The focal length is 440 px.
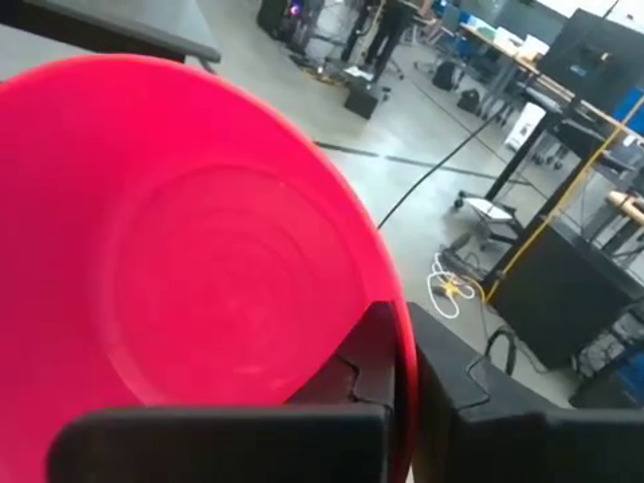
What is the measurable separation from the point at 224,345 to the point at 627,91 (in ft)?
9.232

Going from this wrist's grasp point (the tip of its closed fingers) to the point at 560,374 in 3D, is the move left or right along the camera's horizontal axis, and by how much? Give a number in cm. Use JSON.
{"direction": "right", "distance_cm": 123.7}

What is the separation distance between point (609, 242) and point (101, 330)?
2919mm

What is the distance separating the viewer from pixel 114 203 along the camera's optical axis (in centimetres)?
12.9

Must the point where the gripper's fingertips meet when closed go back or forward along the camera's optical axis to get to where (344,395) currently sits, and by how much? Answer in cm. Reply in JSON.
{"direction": "back", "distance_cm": 4.7}

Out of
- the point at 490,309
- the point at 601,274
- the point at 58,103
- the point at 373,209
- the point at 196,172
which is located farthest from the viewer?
the point at 373,209

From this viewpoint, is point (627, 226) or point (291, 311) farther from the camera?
point (627, 226)

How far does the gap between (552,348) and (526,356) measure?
13.9cm

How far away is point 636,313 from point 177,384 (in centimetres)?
239.1

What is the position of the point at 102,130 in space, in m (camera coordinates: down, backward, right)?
(-0.027, -0.111, -0.054)

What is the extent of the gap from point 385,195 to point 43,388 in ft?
9.584

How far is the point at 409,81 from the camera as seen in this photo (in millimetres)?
5524

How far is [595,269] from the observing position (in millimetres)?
1959

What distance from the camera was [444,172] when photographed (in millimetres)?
3789

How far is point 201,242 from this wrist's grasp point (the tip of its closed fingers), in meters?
0.065

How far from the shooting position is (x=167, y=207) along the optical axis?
132 millimetres

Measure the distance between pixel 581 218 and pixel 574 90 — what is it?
76.4 centimetres

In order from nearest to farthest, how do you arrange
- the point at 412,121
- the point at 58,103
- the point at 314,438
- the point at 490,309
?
the point at 314,438 < the point at 58,103 < the point at 490,309 < the point at 412,121

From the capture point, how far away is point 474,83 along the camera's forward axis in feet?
18.233

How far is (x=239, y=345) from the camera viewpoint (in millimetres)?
139

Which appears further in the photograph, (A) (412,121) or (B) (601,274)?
(A) (412,121)

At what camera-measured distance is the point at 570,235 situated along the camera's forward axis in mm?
2093

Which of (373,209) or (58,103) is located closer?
(58,103)

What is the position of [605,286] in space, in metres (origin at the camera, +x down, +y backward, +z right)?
(0.213, -1.939, 1.345)

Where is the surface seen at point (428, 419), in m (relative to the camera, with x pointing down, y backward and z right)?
(0.030, -0.072, 0.018)

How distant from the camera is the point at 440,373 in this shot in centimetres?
6.7

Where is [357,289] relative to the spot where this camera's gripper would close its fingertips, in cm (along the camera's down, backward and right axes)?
(-0.6, -1.0, -1.0)
